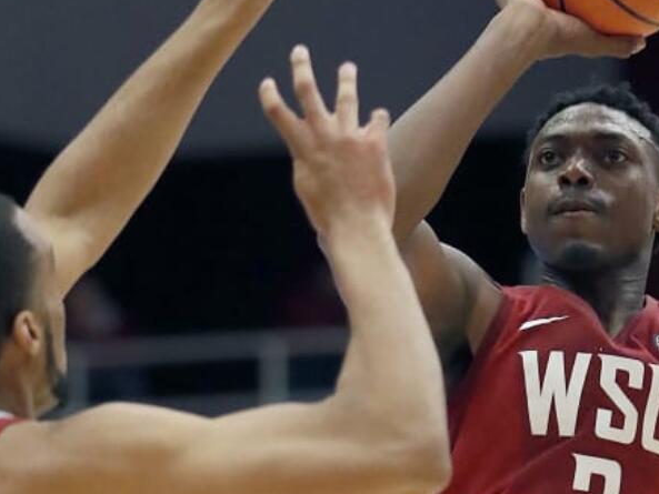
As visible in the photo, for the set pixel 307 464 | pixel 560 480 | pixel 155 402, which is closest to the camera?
pixel 307 464

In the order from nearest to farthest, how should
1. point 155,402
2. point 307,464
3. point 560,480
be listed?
1. point 307,464
2. point 560,480
3. point 155,402

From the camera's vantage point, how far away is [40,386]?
799 cm

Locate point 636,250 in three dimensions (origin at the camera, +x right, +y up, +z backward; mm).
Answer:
(617, -7, -10445)

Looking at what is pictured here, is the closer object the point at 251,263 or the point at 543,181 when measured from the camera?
the point at 543,181

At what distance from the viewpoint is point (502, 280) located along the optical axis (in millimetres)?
39578

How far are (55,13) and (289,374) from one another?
4.65 metres

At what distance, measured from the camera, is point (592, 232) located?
406 inches

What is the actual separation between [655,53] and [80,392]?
7874 millimetres

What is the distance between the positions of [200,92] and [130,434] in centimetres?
202

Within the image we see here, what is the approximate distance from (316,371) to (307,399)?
2.00 meters

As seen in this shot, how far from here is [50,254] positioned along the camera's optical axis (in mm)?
7961

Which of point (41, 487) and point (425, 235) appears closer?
point (41, 487)

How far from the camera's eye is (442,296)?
10232 mm

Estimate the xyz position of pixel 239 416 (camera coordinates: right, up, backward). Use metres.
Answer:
(-0.13, -0.25, -7.57)

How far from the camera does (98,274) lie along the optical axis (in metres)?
43.1

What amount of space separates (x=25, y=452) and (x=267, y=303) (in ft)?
117

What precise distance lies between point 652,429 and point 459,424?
389 millimetres

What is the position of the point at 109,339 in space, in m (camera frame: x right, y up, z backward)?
(-1.62, -0.68, -38.25)

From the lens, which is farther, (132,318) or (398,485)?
(132,318)

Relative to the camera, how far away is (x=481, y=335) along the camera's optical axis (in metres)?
10.4

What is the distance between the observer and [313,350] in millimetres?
36851

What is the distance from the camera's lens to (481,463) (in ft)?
33.2
